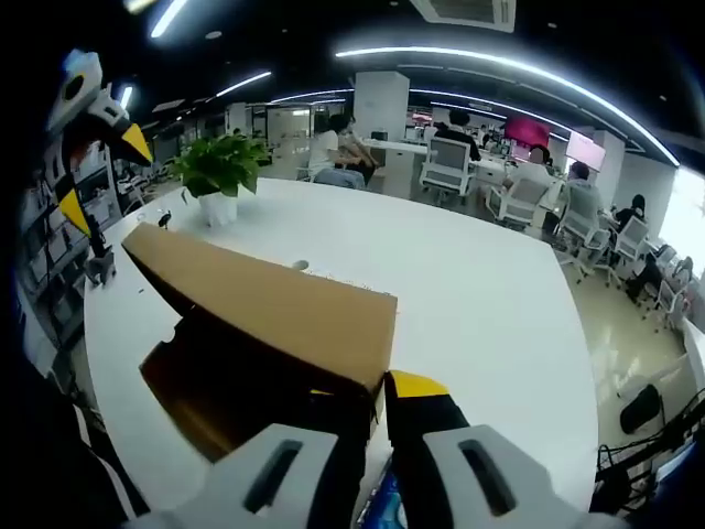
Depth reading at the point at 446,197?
about 2.63 m
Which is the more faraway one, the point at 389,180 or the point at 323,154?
the point at 389,180
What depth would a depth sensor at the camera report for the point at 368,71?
about 3.24 m
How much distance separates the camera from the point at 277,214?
about 0.78 m
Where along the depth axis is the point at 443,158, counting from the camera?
about 2.11 m
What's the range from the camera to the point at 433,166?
about 2.23 m
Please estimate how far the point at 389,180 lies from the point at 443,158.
about 1.05 m
